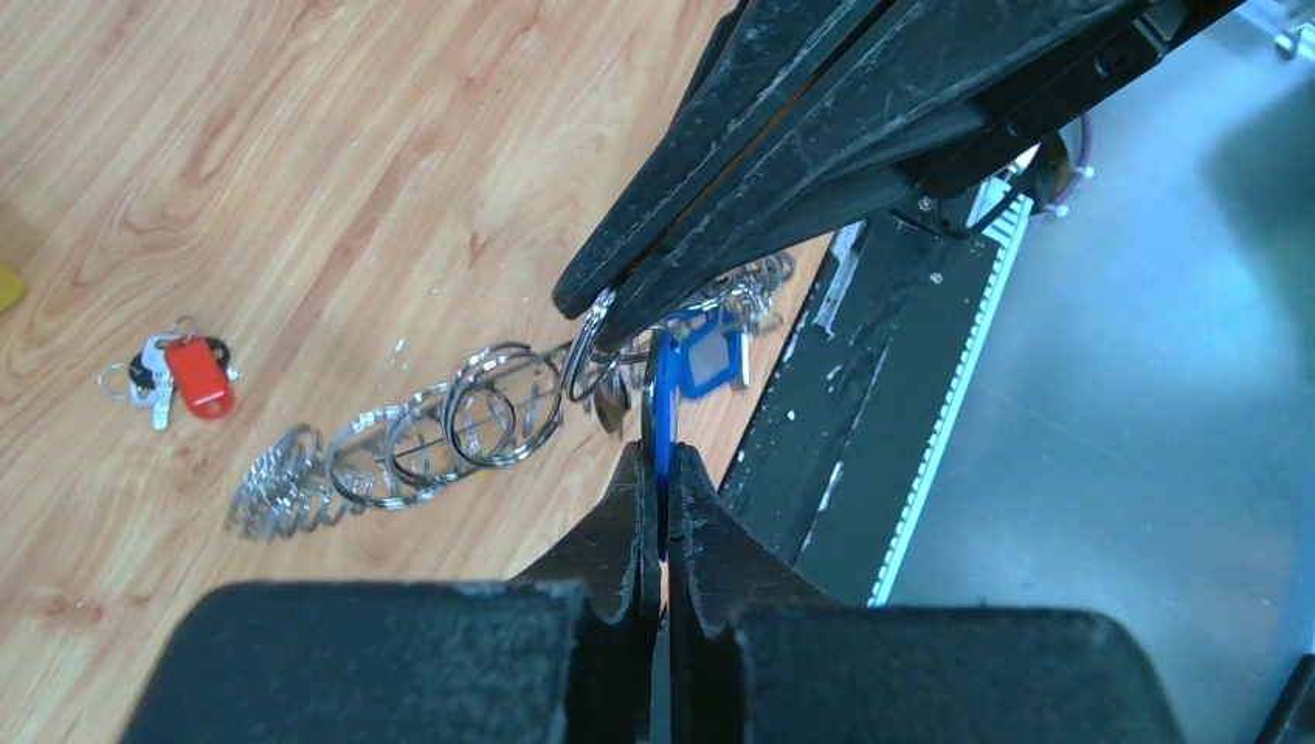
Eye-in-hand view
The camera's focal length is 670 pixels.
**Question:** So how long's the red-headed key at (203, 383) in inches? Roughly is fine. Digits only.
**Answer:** 2

